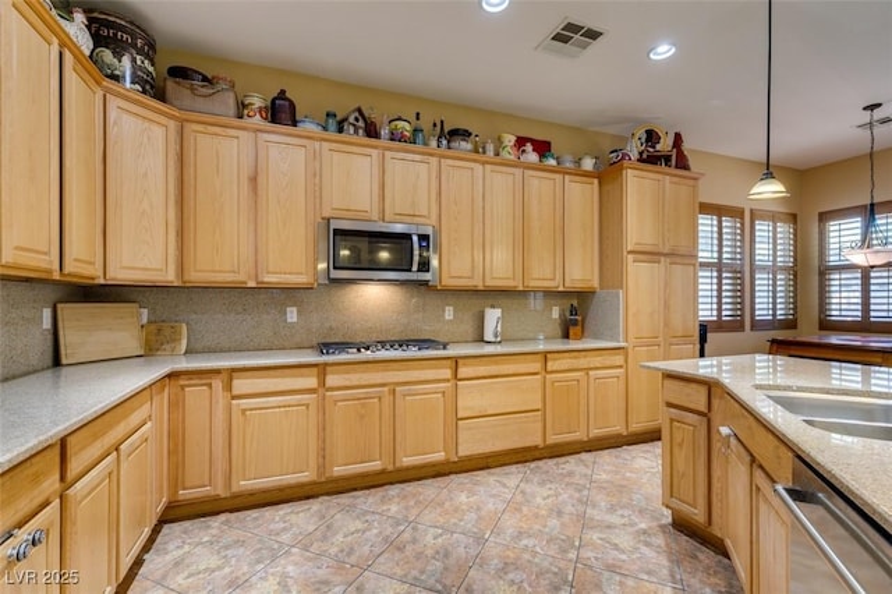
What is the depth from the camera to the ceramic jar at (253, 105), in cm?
278.5
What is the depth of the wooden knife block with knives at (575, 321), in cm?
396.4
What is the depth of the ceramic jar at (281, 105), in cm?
285.5
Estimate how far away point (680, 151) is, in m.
3.928
